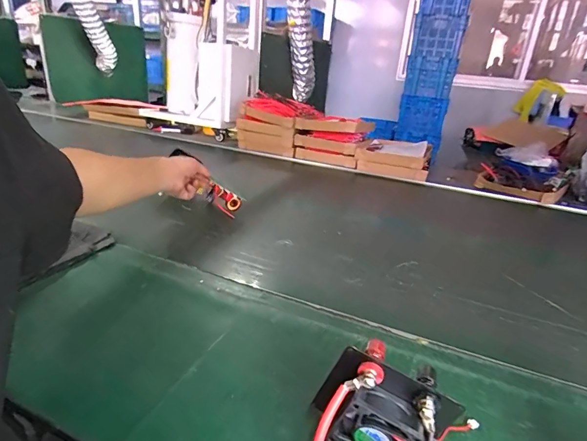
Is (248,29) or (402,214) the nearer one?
(402,214)

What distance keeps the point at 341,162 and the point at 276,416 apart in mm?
1042

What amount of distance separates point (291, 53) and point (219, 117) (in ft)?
1.97

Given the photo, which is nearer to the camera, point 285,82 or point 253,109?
point 253,109

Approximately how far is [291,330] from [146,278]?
0.24 meters

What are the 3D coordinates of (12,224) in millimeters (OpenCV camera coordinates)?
(-225, 3, 302)

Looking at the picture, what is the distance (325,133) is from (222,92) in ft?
1.52

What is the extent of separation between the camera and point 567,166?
4.210 ft

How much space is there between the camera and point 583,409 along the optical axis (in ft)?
1.30

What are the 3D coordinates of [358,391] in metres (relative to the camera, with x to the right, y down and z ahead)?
(0.051, 0.134, 0.295)

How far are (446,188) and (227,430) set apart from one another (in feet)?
3.45

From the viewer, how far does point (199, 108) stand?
159.1 cm

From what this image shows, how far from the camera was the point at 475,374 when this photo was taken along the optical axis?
434mm

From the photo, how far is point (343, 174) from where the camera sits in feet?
4.34

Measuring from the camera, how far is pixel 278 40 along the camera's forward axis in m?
1.82

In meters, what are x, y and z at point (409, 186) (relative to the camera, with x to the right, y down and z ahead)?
(0.387, -0.114, 1.251)

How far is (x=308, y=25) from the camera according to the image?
1.73m

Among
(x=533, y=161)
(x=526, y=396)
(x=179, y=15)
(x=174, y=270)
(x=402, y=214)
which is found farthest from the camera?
(x=179, y=15)

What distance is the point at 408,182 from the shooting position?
4.070 ft

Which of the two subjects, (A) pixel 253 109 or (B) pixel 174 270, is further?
(A) pixel 253 109

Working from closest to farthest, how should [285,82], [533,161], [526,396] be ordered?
[526,396]
[533,161]
[285,82]

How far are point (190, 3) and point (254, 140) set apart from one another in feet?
2.11

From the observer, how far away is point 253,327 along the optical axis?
1.589ft
